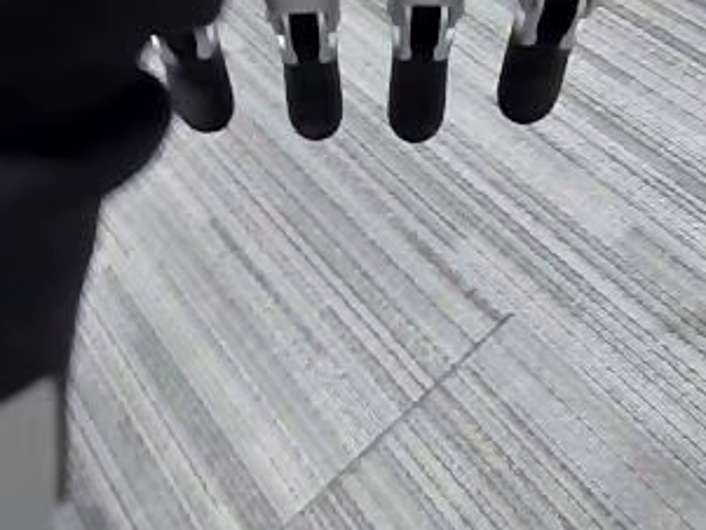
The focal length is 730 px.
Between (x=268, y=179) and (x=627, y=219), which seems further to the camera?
(x=268, y=179)

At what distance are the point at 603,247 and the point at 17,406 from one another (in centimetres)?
54.5

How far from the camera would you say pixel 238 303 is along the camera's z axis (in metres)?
0.669

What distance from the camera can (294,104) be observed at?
196mm

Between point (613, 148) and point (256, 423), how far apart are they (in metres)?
0.374

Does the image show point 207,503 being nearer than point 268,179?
Yes

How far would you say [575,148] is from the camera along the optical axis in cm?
61.3

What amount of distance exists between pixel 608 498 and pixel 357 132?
393 mm

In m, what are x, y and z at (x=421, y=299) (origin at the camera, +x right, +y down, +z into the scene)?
(0.057, 0.028, 0.605)

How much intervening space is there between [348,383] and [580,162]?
10.52 inches

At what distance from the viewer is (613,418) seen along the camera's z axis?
514 mm

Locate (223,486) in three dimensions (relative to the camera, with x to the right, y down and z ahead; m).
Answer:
(-0.103, 0.180, 0.601)

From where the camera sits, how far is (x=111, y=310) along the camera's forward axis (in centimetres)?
72.0

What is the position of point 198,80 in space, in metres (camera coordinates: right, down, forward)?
(-0.034, -0.041, 0.167)

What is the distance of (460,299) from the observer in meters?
0.593

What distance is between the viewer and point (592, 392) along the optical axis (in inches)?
20.73

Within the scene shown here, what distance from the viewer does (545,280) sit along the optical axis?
0.574 meters

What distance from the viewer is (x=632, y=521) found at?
486 millimetres

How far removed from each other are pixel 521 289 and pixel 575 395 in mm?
95

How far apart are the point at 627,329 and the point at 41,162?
1.736ft

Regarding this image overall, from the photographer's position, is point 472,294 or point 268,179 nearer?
point 472,294
